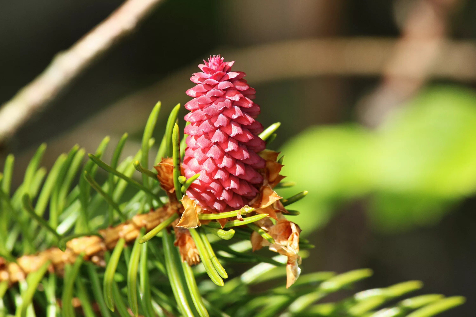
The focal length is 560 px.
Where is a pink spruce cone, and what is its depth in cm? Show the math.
Location: (223, 138)
Edge pixels: (219, 55), (226, 210)
Span in pixels = √((226 - 219)² + (210 - 55)²) = 155 px
Real span ≈ 3.4 cm
Distance = focal length · real span / span in pixels = 560 · 3.4 / 155 = 12.3 cm
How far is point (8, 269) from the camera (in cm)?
14.3
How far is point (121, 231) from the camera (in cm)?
14.0
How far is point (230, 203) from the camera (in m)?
0.13
